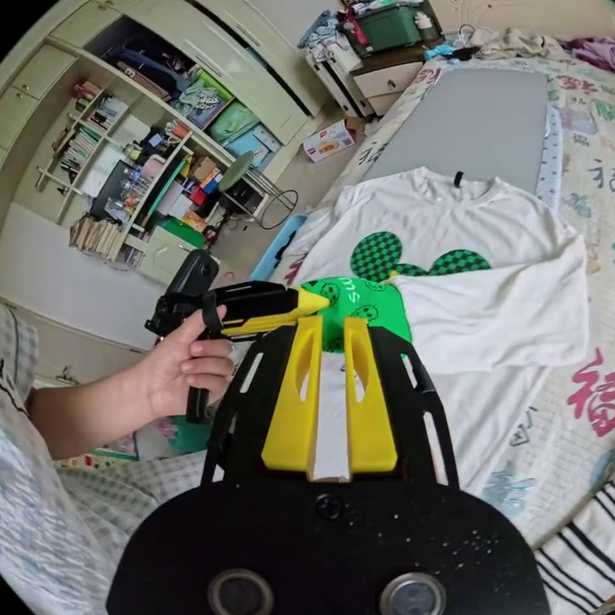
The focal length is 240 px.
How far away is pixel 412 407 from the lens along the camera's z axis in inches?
2.69

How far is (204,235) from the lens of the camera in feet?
8.066

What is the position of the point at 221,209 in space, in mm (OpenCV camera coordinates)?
(-944, -1068, 2427)

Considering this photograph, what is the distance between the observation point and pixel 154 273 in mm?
1891

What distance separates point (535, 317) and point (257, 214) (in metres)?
2.156

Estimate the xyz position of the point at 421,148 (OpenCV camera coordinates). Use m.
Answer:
(0.299, -0.447, 0.529)

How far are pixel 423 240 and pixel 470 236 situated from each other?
9.3cm

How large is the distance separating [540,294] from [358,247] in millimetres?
377

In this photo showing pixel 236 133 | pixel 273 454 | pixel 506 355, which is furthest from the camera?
pixel 236 133

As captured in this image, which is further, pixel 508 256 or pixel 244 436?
pixel 508 256

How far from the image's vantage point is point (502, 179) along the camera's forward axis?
0.357m

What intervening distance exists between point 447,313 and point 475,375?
0.109 m

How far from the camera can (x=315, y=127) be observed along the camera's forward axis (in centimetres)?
208.3

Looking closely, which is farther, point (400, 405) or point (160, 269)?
point (160, 269)

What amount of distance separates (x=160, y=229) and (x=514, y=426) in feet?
7.592

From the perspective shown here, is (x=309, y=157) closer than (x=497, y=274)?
No

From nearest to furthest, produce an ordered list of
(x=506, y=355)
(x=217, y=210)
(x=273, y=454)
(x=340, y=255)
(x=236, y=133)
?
(x=273, y=454) → (x=506, y=355) → (x=340, y=255) → (x=236, y=133) → (x=217, y=210)

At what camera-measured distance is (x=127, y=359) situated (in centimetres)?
218.7

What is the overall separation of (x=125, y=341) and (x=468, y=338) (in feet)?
10.089

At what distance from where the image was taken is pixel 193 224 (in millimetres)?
2132

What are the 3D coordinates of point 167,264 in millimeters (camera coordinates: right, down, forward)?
(-1246, -391, 1937)

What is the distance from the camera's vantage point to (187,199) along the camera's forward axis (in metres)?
2.001

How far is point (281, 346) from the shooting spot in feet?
0.323
